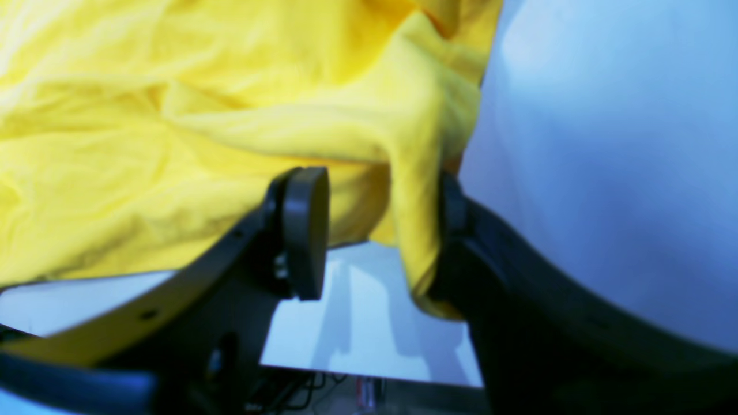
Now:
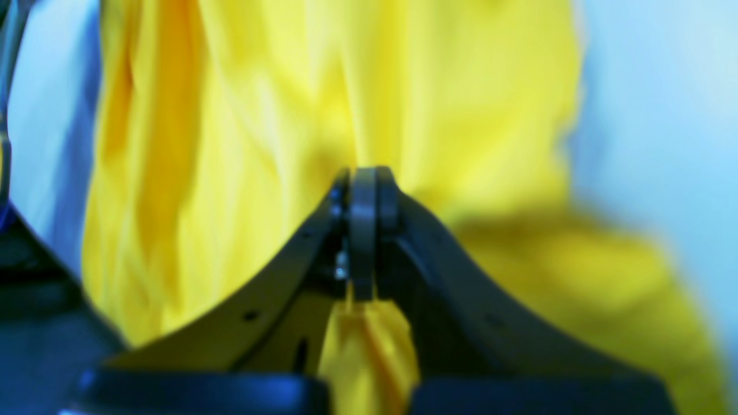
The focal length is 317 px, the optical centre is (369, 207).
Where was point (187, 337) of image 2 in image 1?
on the gripper
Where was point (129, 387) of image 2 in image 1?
on the gripper
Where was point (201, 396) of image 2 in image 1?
on the gripper
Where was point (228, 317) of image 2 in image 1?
on the gripper
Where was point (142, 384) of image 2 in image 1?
on the gripper
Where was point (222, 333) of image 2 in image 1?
on the gripper
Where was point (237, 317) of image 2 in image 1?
on the gripper
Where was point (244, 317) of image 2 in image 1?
on the gripper
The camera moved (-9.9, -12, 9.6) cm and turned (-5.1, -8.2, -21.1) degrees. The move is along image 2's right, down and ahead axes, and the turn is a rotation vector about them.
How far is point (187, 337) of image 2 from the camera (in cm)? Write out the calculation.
Match in image 1: it moves with the camera, so can't triangulate
Depth by eye ≈ 5.3 cm
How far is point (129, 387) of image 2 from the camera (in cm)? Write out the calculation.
Match in image 1: it moves with the camera, so can't triangulate
Depth by eye ≈ 3.7 cm
